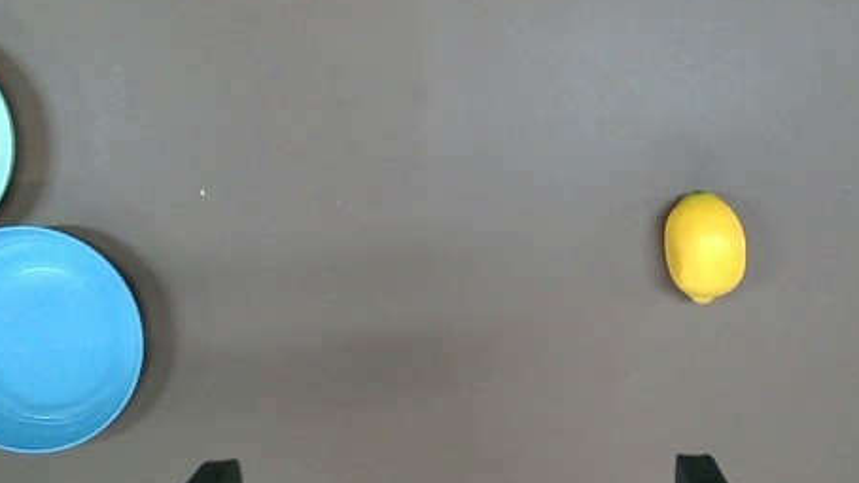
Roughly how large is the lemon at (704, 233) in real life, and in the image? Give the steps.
Actual span ≈ 8.9 cm
Opposite edges: (704, 192), (704, 302)
Span in pixels = 302 - 192 = 110 px
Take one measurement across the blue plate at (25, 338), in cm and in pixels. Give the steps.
Actual span ≈ 19.4 cm
Opposite edges: (28, 228), (28, 451)
Span in pixels = 451 - 228 = 223 px
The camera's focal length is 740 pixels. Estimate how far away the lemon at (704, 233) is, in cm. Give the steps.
Distance = focal length × actual span / span in pixels = 740 × 8.9 / 110 = 59.9 cm
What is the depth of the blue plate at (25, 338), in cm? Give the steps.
Distance = focal length × actual span / span in pixels = 740 × 19.4 / 223 = 64.4 cm
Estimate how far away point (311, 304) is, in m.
0.640
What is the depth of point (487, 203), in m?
0.632
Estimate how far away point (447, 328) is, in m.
0.641
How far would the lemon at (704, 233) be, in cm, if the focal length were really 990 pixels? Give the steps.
Distance = focal length × actual span / span in pixels = 990 × 8.9 / 110 = 80.1 cm
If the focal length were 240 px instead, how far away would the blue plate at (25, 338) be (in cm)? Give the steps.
Distance = focal length × actual span / span in pixels = 240 × 19.4 / 223 = 20.9 cm
